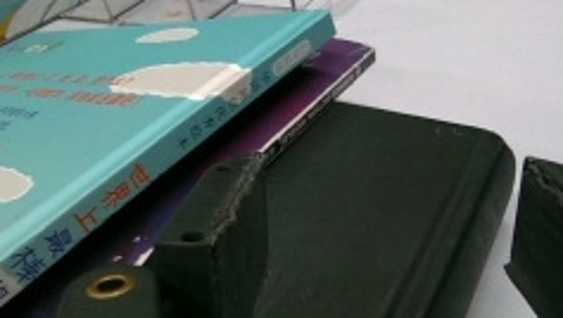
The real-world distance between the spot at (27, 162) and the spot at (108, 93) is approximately 0.041 metres.
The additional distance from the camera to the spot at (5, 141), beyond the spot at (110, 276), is 0.121 metres.
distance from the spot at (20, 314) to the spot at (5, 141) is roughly 0.093 metres
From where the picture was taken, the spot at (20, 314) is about 0.120 metres away.
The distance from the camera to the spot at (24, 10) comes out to 0.409 metres.
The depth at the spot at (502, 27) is 0.301 metres.
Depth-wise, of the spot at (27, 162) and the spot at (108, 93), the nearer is the spot at (27, 162).
